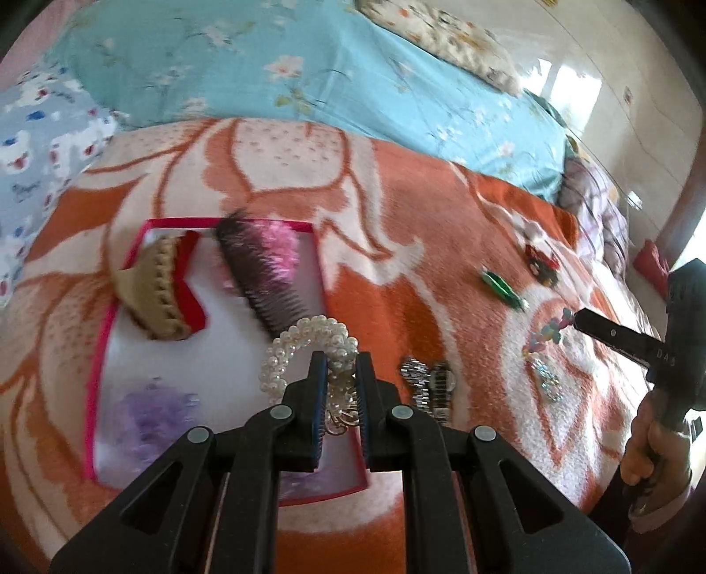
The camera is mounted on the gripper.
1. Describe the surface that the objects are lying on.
The objects are on a bed covered with a patterned blanket.
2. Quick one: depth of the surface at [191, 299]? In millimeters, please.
225 millimetres
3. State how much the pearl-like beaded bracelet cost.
I can't tell the bracelet's price from the photo.
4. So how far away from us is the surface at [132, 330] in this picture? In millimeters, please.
199 millimetres
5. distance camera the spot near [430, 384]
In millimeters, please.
264 millimetres
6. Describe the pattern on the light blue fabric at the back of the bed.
It has a floral pattern with pale flowers and leafy stems.
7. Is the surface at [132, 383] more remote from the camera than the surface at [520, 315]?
no
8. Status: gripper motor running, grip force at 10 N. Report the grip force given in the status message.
10 N
